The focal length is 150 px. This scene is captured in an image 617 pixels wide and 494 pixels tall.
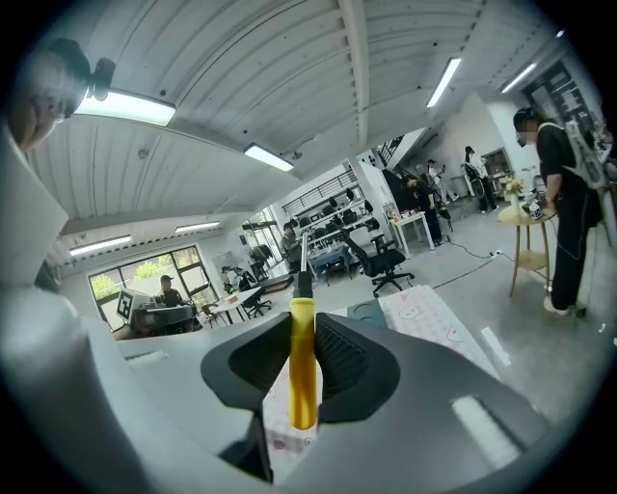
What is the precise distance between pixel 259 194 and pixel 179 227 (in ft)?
7.223

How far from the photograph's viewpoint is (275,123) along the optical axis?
1.688 metres

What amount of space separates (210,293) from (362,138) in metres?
6.227

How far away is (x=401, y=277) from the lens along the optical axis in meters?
2.012

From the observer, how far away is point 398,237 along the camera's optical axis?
9.982 feet

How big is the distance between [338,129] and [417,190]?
6.204 ft

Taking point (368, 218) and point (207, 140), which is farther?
point (368, 218)

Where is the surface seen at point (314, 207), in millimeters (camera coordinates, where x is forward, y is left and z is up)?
(3642, -260, 890)

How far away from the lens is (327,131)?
93.32 inches

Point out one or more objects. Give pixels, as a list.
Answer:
- yellow-handled screwdriver [301, 368]

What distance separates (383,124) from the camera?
2516 millimetres

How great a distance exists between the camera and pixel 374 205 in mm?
3232

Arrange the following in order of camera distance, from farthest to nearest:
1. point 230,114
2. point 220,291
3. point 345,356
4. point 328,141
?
1. point 220,291
2. point 328,141
3. point 230,114
4. point 345,356

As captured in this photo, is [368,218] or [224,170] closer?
[224,170]

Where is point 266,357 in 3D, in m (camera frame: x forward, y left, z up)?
(0.079, 0.025, -0.074)

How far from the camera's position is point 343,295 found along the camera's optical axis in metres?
2.384

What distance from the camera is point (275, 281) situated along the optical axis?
4701mm

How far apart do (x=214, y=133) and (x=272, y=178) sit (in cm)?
203.4
